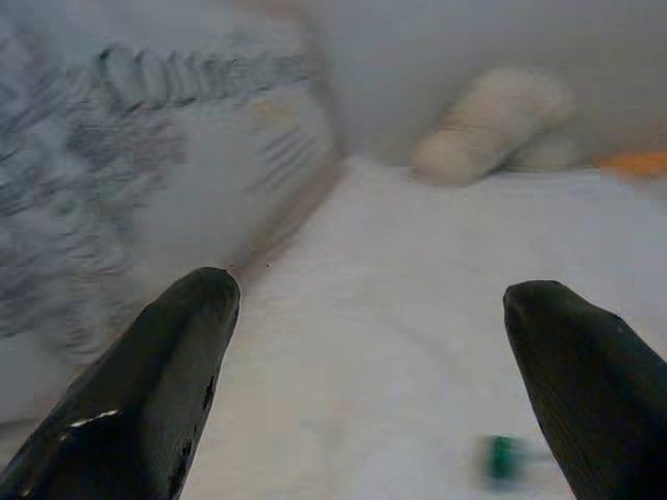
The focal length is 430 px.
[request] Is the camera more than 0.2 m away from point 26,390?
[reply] yes
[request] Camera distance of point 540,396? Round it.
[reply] about 0.09 m
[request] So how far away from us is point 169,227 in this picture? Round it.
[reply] about 0.45 m
